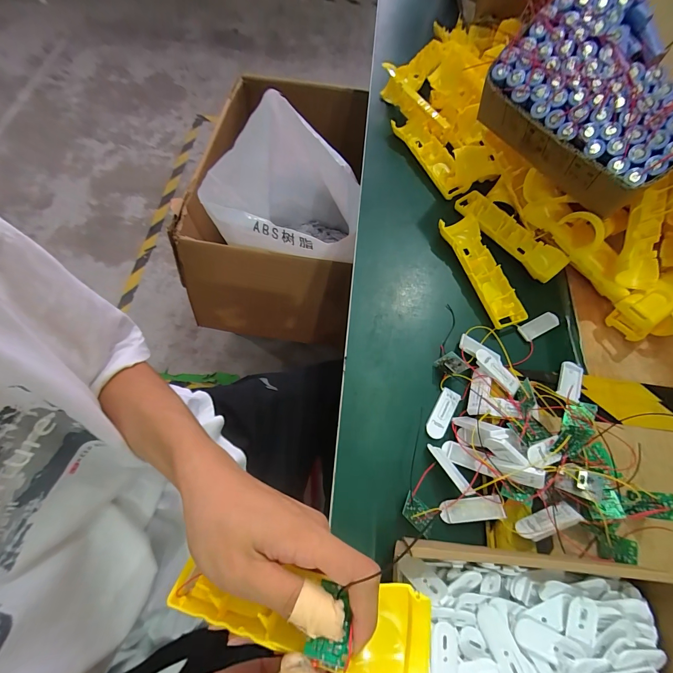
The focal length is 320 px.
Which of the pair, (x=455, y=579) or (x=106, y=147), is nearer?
(x=455, y=579)

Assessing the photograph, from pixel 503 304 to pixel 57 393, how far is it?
452 mm

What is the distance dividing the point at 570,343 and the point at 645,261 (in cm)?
12.4

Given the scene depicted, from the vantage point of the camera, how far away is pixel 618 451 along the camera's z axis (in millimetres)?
337

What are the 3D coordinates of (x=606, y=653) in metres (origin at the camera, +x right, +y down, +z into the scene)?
(0.191, 0.225, 0.229)

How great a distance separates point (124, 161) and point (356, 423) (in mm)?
1853

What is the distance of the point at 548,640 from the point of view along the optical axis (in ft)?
0.773

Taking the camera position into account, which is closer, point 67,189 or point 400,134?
point 400,134

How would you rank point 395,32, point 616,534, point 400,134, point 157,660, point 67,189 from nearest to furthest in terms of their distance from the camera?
point 616,534 → point 157,660 → point 400,134 → point 395,32 → point 67,189

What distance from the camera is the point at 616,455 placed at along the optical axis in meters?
0.337

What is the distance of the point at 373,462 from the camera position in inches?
13.26

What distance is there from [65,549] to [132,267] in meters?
1.266

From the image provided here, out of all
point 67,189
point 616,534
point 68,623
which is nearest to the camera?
point 68,623

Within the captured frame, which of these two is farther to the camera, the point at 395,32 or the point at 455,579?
the point at 395,32

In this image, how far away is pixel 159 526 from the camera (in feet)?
1.218

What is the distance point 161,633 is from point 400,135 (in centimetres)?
75.2

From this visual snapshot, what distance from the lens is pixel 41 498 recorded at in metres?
0.267

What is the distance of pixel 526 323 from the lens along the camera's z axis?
15.73 inches

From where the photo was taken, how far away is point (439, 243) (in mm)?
450

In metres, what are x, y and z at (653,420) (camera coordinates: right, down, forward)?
(0.344, 0.091, 0.351)

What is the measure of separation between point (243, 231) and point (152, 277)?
792mm

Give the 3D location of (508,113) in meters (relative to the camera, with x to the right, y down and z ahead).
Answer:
(0.195, -0.252, 0.365)

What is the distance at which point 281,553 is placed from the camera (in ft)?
0.616
